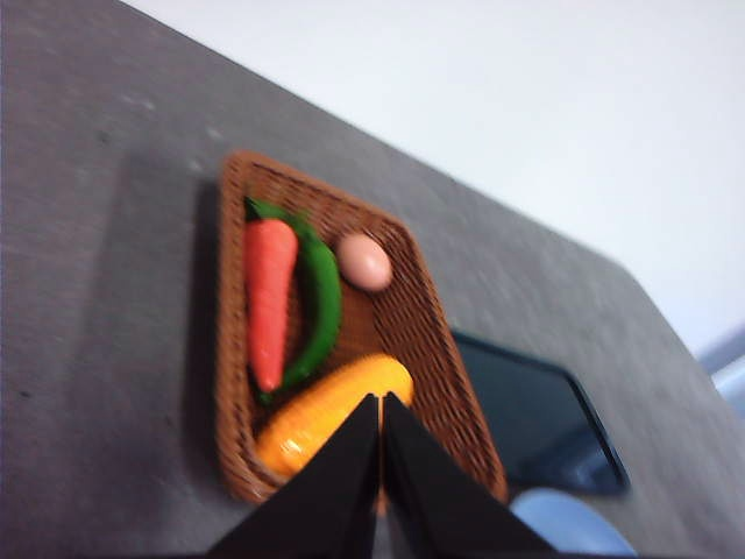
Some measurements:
How deep is the pale pinkish egg relative to the fingertips, in the gripper's pointing direction? -> The pale pinkish egg: 13.4 inches.
If the end effector should aim straight at the corn, what in-plane move is needed? -> Approximately 1.3 inches to the left and 4.3 inches down.
how much further forward from the fingertips to the corn -> 6.3 inches.
can u tell if the green pepper is left or right of gripper -> Left for the green pepper.
Compute the distance along the gripper's forward axis from the finger tips to the green pepper. -> Roughly 10.2 inches.
Does the pale pinkish egg appear on the left or right relative to the tool tip? -> Left!
